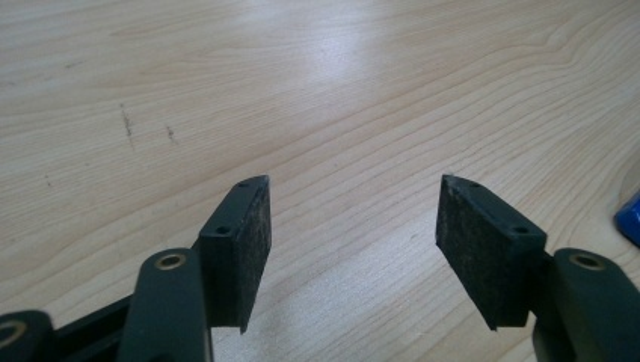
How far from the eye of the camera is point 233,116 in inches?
7.87

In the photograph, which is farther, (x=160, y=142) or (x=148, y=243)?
(x=160, y=142)

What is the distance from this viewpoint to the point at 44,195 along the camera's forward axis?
0.162 m

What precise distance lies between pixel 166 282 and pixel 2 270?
0.446 ft

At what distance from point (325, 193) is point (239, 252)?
10.3 cm

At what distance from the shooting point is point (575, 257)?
67 millimetres

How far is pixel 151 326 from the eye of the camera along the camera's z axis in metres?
0.051

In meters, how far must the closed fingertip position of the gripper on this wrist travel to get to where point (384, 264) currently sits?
0.066

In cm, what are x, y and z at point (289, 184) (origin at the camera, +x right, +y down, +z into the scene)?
(-1.7, 0.2, 17.3)

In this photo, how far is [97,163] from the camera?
175 millimetres

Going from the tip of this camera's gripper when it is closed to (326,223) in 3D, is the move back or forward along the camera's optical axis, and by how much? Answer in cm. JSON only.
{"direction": "forward", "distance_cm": 5.4}

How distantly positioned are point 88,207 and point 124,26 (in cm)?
16.3

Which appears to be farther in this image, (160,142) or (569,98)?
(569,98)

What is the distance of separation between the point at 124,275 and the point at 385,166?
0.138 metres

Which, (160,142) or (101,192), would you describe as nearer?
(101,192)

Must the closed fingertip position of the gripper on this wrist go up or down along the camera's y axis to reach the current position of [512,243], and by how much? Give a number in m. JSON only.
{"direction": "down", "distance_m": 0.018}

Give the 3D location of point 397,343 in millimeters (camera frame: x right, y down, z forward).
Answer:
(31, 66, 132)

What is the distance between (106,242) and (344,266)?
110 millimetres

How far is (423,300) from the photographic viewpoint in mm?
142

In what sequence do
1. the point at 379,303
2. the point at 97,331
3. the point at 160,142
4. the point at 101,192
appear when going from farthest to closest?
the point at 160,142 → the point at 101,192 → the point at 379,303 → the point at 97,331

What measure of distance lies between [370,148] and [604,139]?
150mm

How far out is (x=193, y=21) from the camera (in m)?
0.256

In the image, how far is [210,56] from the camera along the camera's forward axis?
233 millimetres

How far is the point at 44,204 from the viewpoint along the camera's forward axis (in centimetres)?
15.9

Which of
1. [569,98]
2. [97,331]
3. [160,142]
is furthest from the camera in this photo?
[569,98]

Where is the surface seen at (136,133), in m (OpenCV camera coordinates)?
(-0.106, -0.028, 0.188)

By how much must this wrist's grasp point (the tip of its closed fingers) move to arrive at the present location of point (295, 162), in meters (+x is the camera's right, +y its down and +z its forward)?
(-0.019, -0.006, 0.075)
